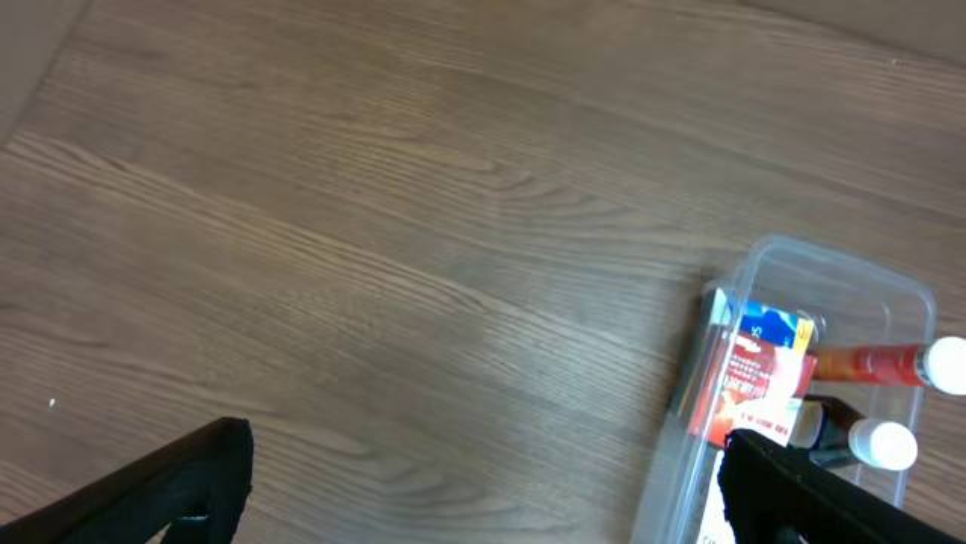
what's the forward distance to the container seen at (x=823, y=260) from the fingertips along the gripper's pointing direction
248 millimeters
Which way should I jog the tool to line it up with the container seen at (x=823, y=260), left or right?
right
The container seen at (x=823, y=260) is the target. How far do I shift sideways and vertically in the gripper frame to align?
right 243 millimeters, then down 73 millimeters
